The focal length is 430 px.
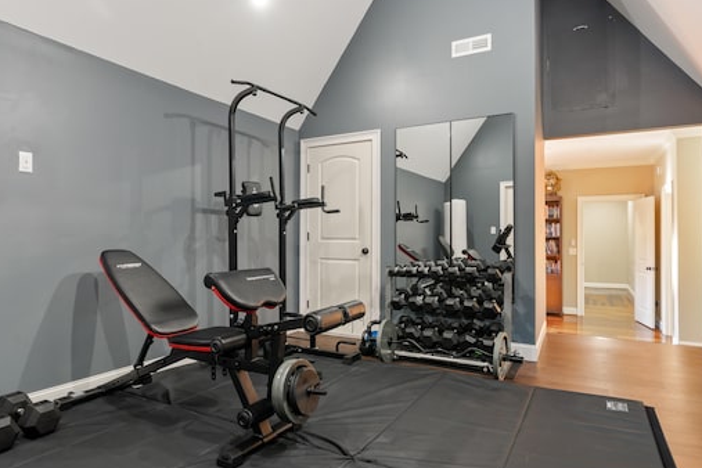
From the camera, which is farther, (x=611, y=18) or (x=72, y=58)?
(x=611, y=18)

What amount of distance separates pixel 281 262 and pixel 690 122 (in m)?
4.17

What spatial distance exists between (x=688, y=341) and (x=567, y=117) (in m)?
2.95

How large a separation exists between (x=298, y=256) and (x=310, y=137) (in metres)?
1.37

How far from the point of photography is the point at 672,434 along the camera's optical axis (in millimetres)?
2347

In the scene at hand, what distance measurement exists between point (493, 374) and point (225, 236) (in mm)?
2535

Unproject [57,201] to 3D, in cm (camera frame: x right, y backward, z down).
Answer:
(-187, -269, -21)

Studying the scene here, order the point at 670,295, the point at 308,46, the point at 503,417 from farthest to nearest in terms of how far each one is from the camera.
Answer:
the point at 670,295 > the point at 308,46 > the point at 503,417

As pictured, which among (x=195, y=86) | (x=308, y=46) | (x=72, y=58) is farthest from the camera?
(x=308, y=46)

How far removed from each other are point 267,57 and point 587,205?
9597mm

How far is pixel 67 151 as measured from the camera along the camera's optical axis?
2.75 meters

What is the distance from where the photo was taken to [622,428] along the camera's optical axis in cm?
222

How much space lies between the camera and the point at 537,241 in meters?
4.15

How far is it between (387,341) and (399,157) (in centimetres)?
185

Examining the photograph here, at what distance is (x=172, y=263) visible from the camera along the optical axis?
3.44 metres

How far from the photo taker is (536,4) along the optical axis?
13.2 ft

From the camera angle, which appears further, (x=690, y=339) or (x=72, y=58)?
(x=690, y=339)

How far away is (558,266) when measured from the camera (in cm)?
728

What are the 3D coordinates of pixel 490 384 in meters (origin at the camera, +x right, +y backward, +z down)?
(0.94, -2.89, 1.01)

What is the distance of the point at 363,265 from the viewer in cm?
451

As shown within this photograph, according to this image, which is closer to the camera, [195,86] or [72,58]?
[72,58]

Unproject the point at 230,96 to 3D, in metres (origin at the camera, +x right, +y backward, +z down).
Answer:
(-1.13, -4.00, -1.29)

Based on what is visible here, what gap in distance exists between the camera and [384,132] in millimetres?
4468
